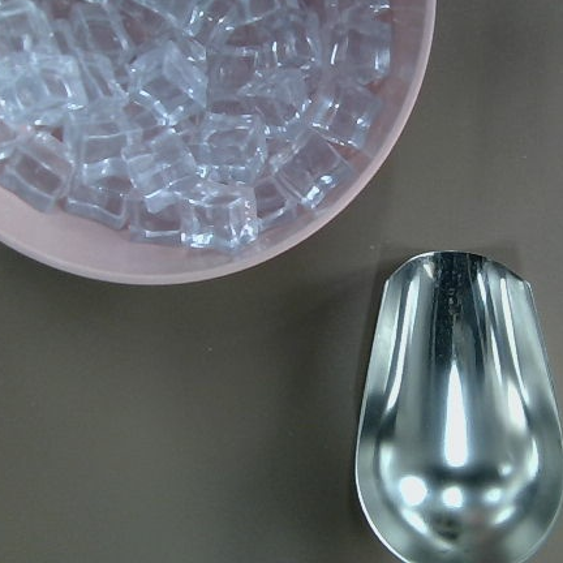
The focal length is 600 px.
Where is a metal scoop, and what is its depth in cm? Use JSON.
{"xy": [459, 465], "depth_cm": 29.6}
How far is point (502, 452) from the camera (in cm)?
29.3
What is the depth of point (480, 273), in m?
0.30
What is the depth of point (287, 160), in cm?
24.2
